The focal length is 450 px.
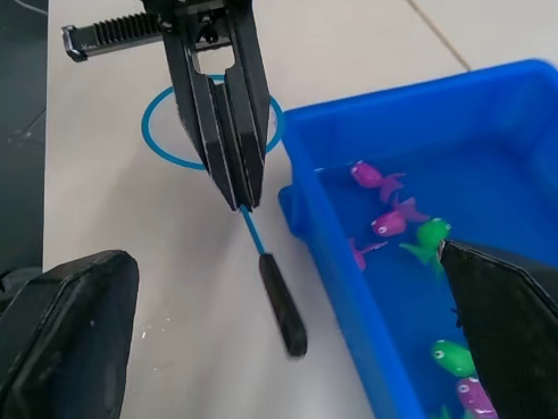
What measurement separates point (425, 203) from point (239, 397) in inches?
6.95

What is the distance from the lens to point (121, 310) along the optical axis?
83mm

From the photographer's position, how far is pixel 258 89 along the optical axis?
0.569 ft

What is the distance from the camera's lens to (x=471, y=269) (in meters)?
0.088

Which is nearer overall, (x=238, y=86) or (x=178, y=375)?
(x=238, y=86)

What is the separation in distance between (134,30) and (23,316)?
0.155 metres

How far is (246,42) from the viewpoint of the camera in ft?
0.569

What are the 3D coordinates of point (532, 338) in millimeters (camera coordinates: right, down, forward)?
(39, 20, 68)

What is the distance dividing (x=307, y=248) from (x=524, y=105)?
0.189 metres

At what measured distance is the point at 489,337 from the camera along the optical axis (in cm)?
8.1

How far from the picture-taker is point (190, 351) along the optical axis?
27.4cm

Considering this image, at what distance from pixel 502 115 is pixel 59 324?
343mm

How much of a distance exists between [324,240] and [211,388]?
0.377 ft

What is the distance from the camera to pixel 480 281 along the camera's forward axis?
0.084 m

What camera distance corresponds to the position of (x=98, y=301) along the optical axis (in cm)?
7.0

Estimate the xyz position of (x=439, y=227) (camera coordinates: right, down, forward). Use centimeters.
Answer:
(10.1, 1.2, 28.5)

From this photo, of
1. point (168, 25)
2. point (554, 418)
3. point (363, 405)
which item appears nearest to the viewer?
point (554, 418)

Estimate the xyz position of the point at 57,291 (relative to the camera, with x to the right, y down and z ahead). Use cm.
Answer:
(-3.4, 1.3, 6.7)

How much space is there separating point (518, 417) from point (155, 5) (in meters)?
0.165

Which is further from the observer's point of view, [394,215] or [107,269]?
[394,215]

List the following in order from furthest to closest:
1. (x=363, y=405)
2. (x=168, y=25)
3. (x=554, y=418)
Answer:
(x=363, y=405) → (x=168, y=25) → (x=554, y=418)

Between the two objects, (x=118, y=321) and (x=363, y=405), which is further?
(x=363, y=405)

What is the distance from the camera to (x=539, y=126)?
1.065 feet
